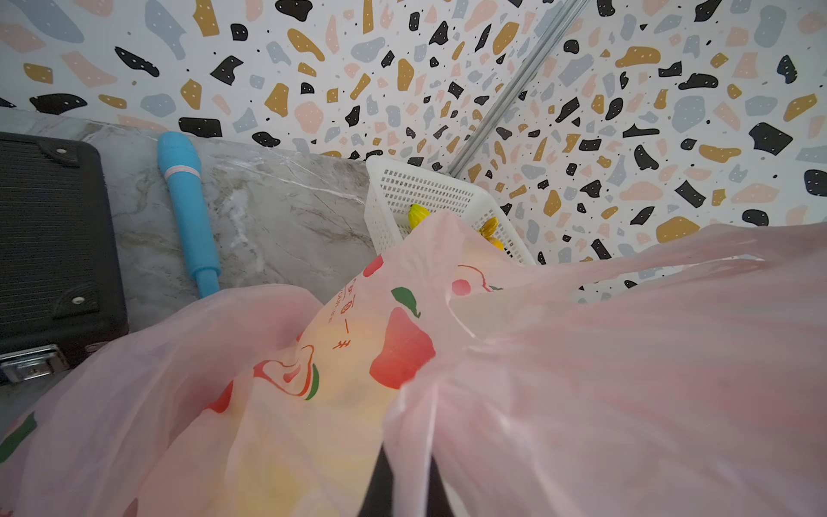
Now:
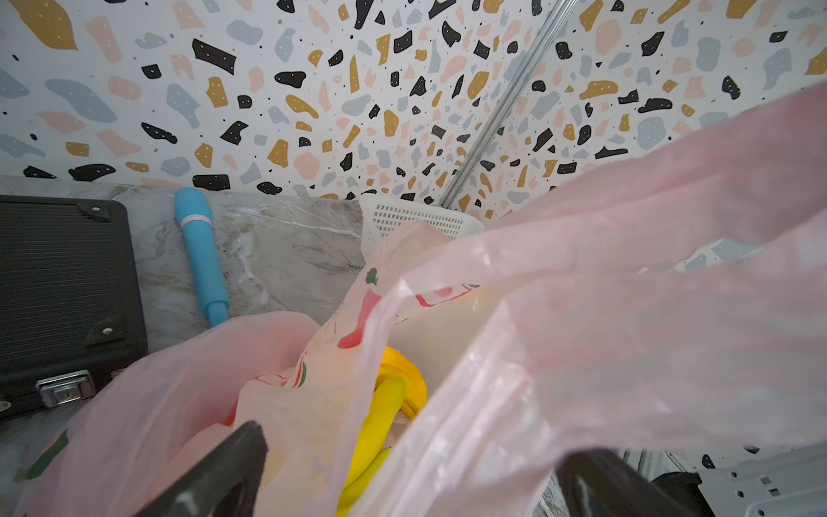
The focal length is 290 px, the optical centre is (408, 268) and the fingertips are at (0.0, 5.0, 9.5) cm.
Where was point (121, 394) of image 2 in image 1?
[96, 382]
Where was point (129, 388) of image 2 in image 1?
[105, 376]
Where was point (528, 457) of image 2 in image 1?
out of view
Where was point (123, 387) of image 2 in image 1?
[98, 374]
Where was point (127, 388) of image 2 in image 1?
[103, 376]
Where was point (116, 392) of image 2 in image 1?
[90, 379]
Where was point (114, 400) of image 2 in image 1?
[88, 389]
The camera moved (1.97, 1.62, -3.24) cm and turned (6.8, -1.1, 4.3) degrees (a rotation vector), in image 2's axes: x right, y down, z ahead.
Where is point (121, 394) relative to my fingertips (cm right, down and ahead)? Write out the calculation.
Same point in image 1: (96, 382)
Lens distortion: small
Without the rotation = (96, 382) rotated by (-6.8, 1.1, -4.3) degrees = (100, 445)
Disparity in y = 445 - 394 = 51 px
Pixels from centre = 445 - 268 = 177 px
Depth = (focal length * move down - pixels from centre * move ahead) / disparity = (290 * 1.62 - 177 * (-3.24)) / 51 = (469.8 - (-573.48)) / 51 = 1043.28 / 51 = 20.5 cm
Right of the camera ~ -20.4 cm
Down from the camera ~ 8.2 cm
Offset = (right, down, depth) - fingertips = (-20.4, 8.2, 20.5) - (0.0, 5.0, 9.5) = (-20.4, 3.2, 11.0) cm
Would closing now pinch that exact spot? no
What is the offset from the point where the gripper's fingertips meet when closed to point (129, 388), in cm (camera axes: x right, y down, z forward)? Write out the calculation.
Same point in image 1: (105, 376)
Lens distortion: small
Without the rotation = (105, 376) rotated by (-6.8, 1.1, -4.3) degrees = (110, 438)
Disparity in y = 438 - 388 = 50 px
Pixels from centre = 438 - 268 = 170 px
Depth = (focal length * move down - pixels from centre * move ahead) / disparity = (290 * 1.62 - 170 * (-3.24)) / 50 = (469.8 - (-550.8)) / 50 = 1020.6 / 50 = 20.4 cm
Right of the camera ~ -19.7 cm
Down from the camera ~ 7.9 cm
Offset = (right, down, depth) - fingertips = (-19.7, 7.9, 20.4) - (0.0, 5.0, 9.5) = (-19.7, 2.9, 10.9) cm
Would closing now pinch that exact spot? no
